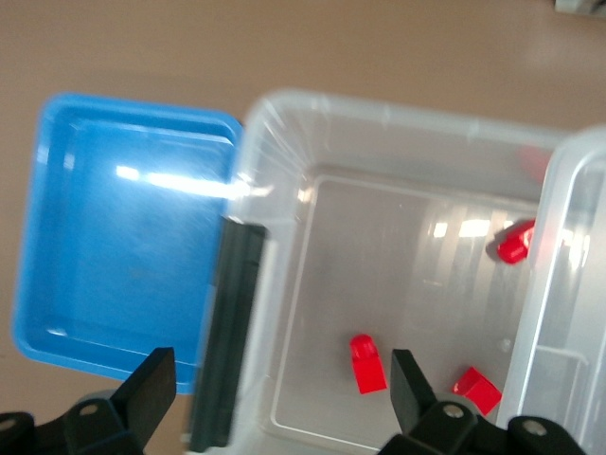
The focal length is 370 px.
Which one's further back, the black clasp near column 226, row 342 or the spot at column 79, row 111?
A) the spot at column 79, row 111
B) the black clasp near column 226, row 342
A)
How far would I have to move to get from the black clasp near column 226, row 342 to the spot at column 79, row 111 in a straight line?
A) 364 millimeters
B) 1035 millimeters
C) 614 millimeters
A)
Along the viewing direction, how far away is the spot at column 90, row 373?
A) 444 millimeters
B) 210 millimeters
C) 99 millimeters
A)
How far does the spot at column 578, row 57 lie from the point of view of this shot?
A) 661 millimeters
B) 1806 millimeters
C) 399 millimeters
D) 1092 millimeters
C)
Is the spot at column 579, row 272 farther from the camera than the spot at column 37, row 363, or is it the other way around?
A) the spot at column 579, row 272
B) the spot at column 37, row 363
B)
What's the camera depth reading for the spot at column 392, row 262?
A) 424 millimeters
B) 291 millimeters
A)
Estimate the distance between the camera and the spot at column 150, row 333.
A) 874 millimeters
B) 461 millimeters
B)
